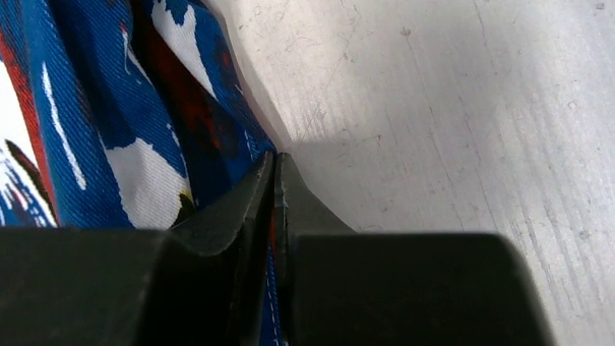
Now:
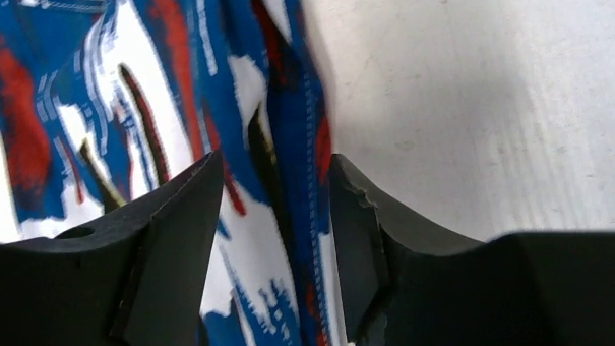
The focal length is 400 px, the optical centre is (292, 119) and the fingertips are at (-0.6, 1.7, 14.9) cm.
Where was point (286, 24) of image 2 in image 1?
[204, 73]
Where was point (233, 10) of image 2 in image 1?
[104, 80]
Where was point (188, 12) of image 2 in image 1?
[33, 94]
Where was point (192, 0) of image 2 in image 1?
[37, 78]
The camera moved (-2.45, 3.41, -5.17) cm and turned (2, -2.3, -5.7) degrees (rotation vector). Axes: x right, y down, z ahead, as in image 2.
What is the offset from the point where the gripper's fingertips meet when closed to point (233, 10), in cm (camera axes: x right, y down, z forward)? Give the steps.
In image 1: (104, 80)
Lens distortion: small
Without the rotation = (104, 80) rotated by (-2, 2.3, 5.7) degrees = (128, 77)
Disparity in x = 128 - 233 = -105 px
Pixels from centre = 128 - 292 = -164 px
Depth = (focal length · move right - pixels from centre · move ahead) / disparity = (400 · (-2.45) - (-164) · (-5.17)) / (-105) = (-980 - 847.88) / (-105) = -1827.88 / (-105) = 17.4 cm
Right of the camera = (x - centre x) · depth / focal length = (233 - 292) · 17.4 / 400 = -2.6 cm
Down from the camera = (y - centre y) · depth / focal length = (10 - 119) · 17.4 / 400 = -4.7 cm
Offset = (right, down, depth) - fingertips = (-2.6, -4.7, 17.4) - (-0.6, 1.7, 14.9) = (-2.0, -6.4, 2.5) cm
Would the fingertips close on that exact spot? no
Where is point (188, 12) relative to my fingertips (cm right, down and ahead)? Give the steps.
In image 1: (33, 94)
Lens distortion: small
Without the rotation = (33, 94) rotated by (-2, 2.3, 5.7) degrees = (59, 84)
Disparity in x = 59 - 188 = -129 px
Pixels from centre = 59 - 292 = -233 px
Depth = (focal length · move right - pixels from centre · move ahead) / disparity = (400 · (-2.45) - (-233) · (-5.17)) / (-129) = (-980 - 1204.61) / (-129) = -2184.61 / (-129) = 16.9 cm
Right of the camera = (x - centre x) · depth / focal length = (188 - 292) · 16.9 / 400 = -4.4 cm
Down from the camera = (y - centre y) · depth / focal length = (12 - 119) · 16.9 / 400 = -4.5 cm
Offset = (right, down, depth) - fingertips = (-4.4, -4.5, 16.9) - (-0.6, 1.7, 14.9) = (-3.8, -6.2, 2.0) cm
Would the fingertips close on that exact spot? no
